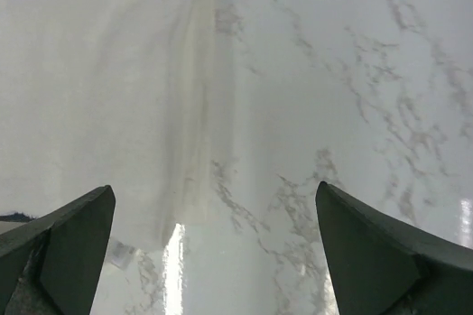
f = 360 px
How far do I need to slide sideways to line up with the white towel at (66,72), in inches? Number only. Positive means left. +4.5
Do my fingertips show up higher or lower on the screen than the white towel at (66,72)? lower
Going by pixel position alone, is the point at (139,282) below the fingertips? yes
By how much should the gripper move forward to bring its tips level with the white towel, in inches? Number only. 5.5
